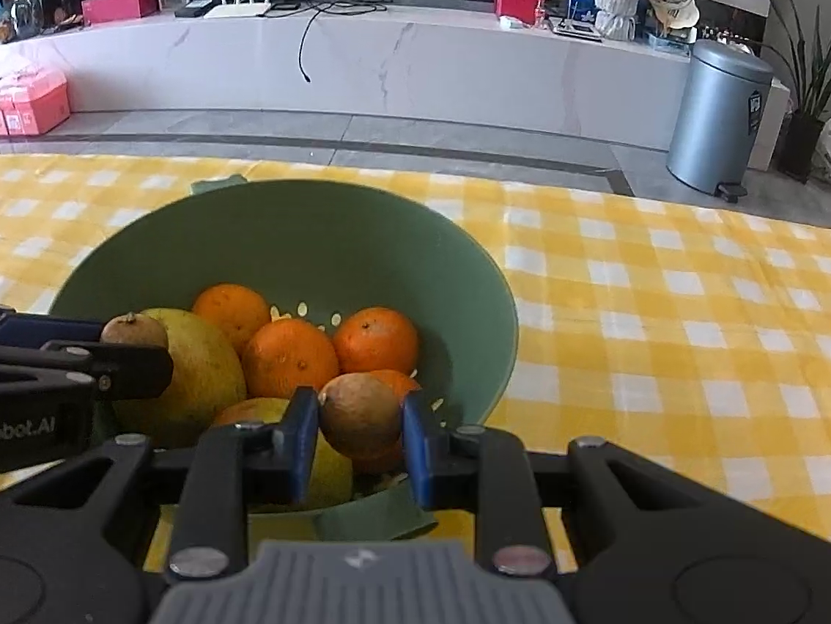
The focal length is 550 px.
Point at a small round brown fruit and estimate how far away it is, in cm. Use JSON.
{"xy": [360, 409], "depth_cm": 13.2}
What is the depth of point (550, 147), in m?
1.479
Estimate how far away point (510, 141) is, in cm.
150.1
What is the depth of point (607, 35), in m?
1.442
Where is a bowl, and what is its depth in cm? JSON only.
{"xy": [323, 247], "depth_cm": 30.0}
